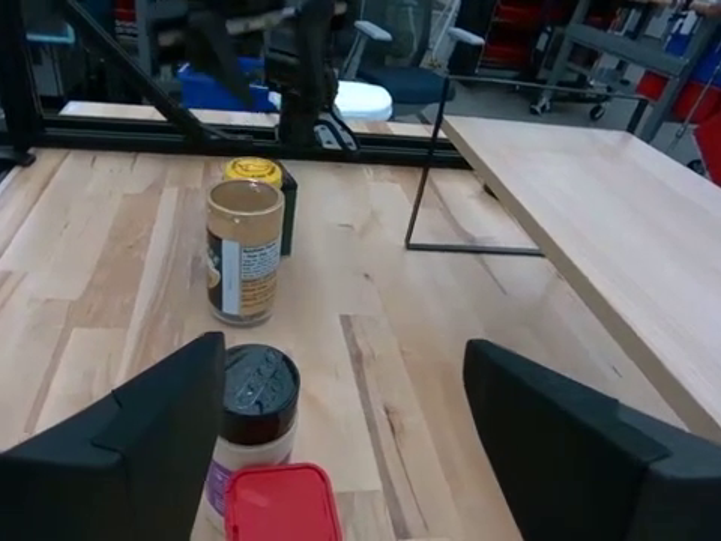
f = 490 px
Question: Left or right of the claw is the yellow lid at (259, 170)? Tell me briefly.
Answer: My answer: left.

Question: After going 8 inches forward, am I still short of the yellow lid at (259, 170)?
Answer: Yes.

